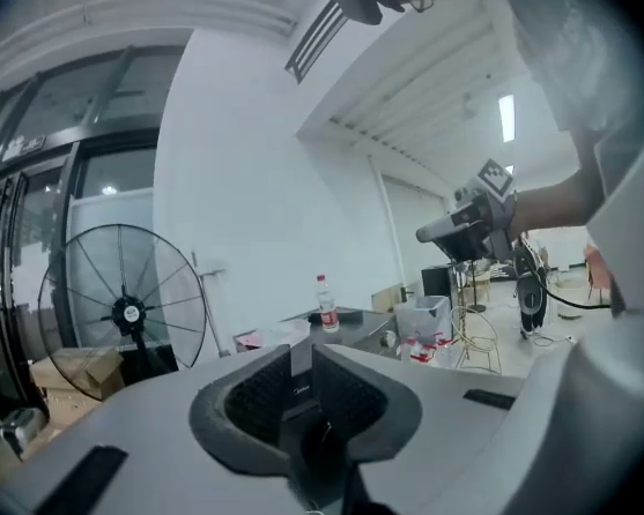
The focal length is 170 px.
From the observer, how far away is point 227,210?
1033 millimetres

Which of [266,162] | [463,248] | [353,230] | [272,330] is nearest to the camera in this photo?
[463,248]

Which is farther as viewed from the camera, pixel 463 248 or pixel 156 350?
pixel 156 350

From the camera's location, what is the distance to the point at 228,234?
3.356 ft

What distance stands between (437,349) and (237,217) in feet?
6.271

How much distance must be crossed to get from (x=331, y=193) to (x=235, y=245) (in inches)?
39.78

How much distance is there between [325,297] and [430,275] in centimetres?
227.8

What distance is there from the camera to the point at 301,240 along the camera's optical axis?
134.1 cm

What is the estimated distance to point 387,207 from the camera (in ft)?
6.902

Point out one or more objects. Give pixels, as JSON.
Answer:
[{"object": "large floor fan", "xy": [126, 310]}]

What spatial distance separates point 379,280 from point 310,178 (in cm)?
125.2

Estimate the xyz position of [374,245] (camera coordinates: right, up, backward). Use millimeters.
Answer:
(565, 132, -1872)

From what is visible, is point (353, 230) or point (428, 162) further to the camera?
point (428, 162)

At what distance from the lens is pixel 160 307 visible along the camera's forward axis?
654 millimetres

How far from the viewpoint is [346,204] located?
1.700 m

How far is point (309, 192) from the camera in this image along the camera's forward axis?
145.3 centimetres

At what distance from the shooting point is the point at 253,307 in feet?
3.467

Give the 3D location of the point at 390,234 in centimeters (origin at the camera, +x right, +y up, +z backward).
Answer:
(84.2, 27.7, -209.7)
